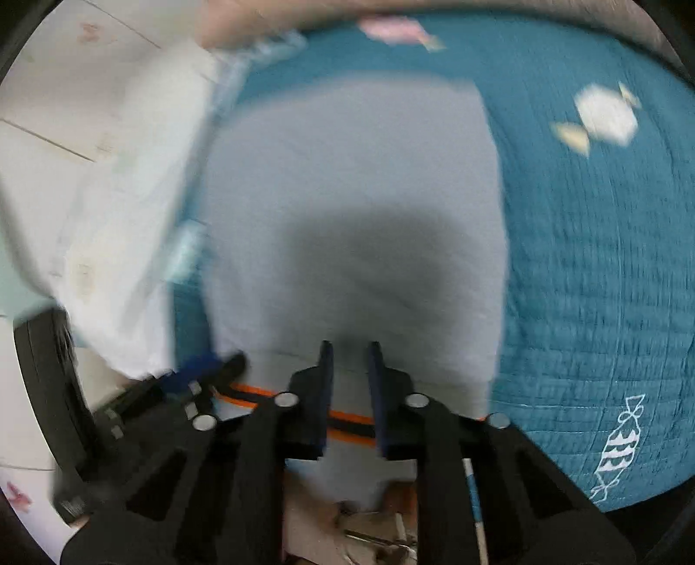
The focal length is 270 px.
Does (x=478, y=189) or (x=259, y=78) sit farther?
(x=259, y=78)

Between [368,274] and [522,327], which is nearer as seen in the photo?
[522,327]

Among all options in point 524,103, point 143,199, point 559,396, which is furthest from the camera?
point 143,199

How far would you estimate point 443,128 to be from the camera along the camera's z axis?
17.2 centimetres

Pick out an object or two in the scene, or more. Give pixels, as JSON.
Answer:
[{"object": "bedspread", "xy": [607, 261]}, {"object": "striped hem", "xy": [347, 424]}]

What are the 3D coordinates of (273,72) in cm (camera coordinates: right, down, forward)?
(-11.2, -31.9, 30.5)

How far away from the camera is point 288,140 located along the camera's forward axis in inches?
9.17

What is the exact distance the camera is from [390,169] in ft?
0.606

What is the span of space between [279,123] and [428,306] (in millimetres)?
238

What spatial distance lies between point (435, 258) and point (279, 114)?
23.6 cm

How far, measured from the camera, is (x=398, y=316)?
169 mm

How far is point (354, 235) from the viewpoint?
190mm

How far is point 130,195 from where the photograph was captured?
0.292 metres

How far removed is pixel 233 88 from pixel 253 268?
37.0 centimetres

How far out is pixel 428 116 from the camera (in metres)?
0.179

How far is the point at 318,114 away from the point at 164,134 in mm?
289

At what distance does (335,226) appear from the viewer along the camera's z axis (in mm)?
197

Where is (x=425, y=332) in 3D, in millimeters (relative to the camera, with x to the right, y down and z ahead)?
(49, 31, 160)
